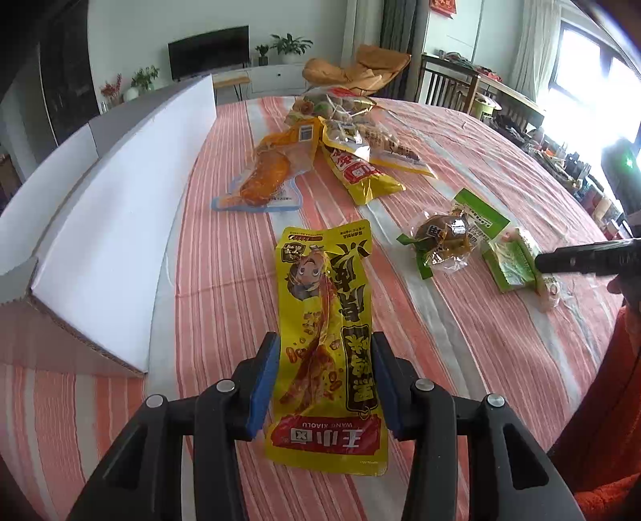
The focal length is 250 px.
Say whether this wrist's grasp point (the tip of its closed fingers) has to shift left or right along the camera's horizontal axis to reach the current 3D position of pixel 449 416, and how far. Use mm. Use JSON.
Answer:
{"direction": "right", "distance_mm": 38}

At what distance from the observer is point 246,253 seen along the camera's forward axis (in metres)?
0.18

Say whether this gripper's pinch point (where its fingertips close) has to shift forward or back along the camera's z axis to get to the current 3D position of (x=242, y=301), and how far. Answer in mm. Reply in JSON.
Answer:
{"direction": "forward", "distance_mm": 30}

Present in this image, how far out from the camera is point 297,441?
0.10 m

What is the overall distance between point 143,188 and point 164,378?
5.33 inches

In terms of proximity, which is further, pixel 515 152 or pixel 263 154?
pixel 515 152

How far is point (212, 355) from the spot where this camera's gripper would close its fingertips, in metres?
0.07

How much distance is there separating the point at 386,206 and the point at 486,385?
18.0 centimetres

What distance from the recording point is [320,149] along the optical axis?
11.51 inches

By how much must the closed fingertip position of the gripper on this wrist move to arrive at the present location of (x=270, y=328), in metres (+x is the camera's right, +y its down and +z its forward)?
(-0.033, -0.002, 0.019)

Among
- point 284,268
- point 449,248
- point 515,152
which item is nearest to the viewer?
point 284,268

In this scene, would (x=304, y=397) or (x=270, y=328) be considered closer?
(x=304, y=397)

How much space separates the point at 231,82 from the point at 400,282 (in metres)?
2.62

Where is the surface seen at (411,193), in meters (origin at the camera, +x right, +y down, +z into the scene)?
(0.095, -0.089, 0.246)

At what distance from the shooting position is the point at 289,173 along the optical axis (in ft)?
0.78

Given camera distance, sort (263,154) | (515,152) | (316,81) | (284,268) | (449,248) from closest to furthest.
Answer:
(284,268), (449,248), (263,154), (515,152), (316,81)

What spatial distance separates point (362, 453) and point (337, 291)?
0.08m

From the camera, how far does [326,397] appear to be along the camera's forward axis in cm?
10.4

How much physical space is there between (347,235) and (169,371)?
0.14 meters

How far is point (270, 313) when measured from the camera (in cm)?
15.6

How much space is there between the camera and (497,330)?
0.15m

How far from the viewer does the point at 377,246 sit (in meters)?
0.20

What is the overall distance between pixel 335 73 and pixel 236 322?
2155mm

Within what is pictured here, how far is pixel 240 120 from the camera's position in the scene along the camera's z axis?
1.217ft

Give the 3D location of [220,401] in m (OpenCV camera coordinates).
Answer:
(-0.033, 0.040, 0.067)

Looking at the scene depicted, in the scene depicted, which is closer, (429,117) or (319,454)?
(319,454)

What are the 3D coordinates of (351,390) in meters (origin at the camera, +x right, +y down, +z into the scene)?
(0.012, 0.052, 0.103)
